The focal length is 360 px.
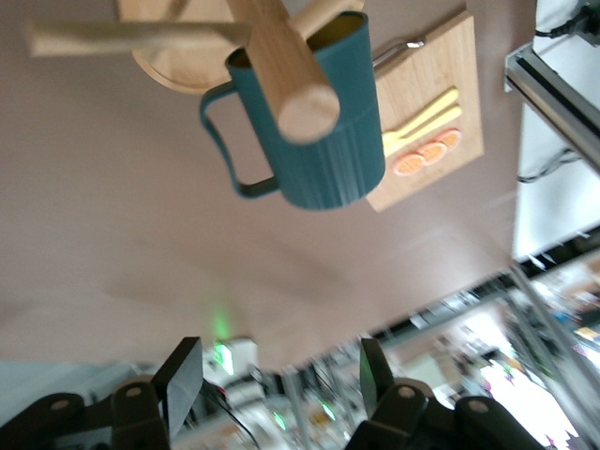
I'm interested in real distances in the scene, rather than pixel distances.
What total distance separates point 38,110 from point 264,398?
3.355 ft

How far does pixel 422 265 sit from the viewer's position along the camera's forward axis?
1.194 m

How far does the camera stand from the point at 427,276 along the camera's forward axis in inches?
51.51

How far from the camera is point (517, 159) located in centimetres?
81.4

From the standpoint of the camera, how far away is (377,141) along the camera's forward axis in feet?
0.648

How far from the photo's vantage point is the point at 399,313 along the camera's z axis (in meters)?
1.617

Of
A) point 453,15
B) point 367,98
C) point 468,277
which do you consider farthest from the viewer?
point 468,277

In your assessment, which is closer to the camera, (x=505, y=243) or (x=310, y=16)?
(x=310, y=16)

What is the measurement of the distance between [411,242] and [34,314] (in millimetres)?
889

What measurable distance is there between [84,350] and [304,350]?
928 millimetres

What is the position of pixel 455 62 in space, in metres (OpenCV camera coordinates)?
(0.209, -0.229, 0.496)

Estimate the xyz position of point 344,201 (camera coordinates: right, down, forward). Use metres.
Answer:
(0.024, -0.016, 0.209)

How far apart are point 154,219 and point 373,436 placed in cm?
57.2

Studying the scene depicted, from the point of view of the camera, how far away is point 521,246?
1374 mm

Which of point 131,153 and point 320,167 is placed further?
point 131,153

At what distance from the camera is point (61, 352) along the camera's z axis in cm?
87.4

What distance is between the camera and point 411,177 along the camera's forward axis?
0.700 metres

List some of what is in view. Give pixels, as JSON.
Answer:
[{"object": "cup", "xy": [322, 140]}]
